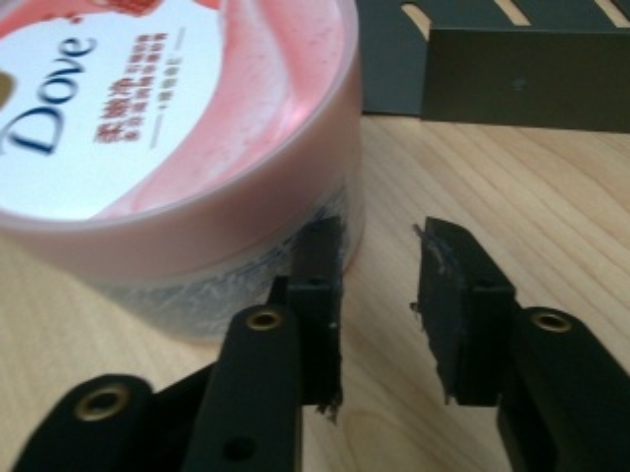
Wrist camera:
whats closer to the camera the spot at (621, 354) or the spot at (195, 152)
the spot at (195, 152)
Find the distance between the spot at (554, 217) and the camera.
approximately 13.8 centimetres
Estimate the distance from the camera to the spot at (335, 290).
approximately 7.3 centimetres
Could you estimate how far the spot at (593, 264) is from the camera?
approximately 12.8 centimetres
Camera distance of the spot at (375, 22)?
approximately 19.8 centimetres
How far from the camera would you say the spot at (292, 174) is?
approximately 8.2 centimetres
